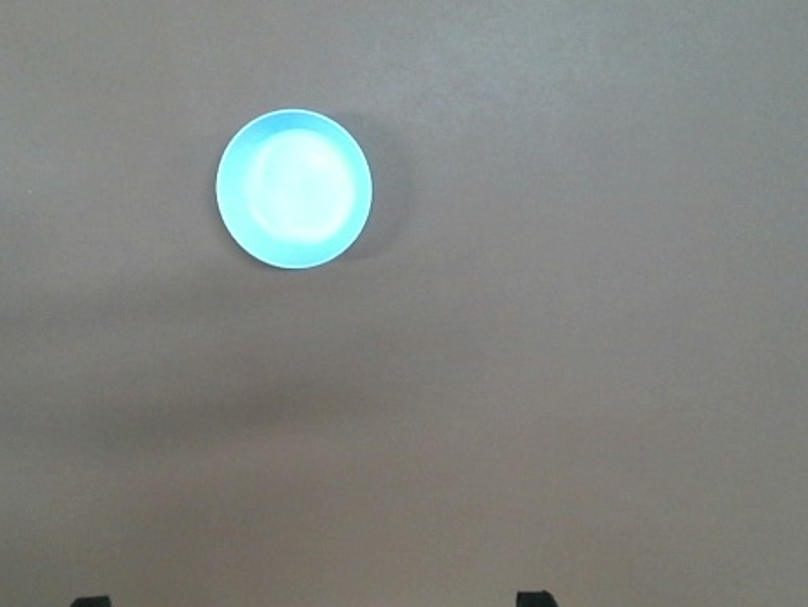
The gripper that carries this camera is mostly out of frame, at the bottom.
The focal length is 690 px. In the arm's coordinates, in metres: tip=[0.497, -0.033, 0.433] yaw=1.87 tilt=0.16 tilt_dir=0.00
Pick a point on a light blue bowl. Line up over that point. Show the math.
Light blue bowl: pixel (295, 177)
Where the gripper would land: (367, 288)
Gap right in the picture: about -0.058 m
Gap up in the picture: about 0.093 m
Picture right, in the arm's axes = (cos(yaw), sin(yaw)) = (cos(1.87), sin(1.87)) = (-0.295, 0.956)
Picture up, in the arm's axes = (-sin(yaw), cos(yaw)) = (-0.956, -0.295)
Move = gap right * picture right + gap up * picture up = -0.058 * (-0.295, 0.956) + 0.093 * (-0.956, -0.295) = (-0.072, -0.083) m
Goal = tip + move = (0.497, -0.033) + (-0.072, -0.083) = (0.425, -0.116) m
Length of the move = sqrt((-0.072)^2 + (-0.083)^2) = 0.110 m
Lined up to begin with (within 0.02 m)? 0.110 >= 0.02, so no
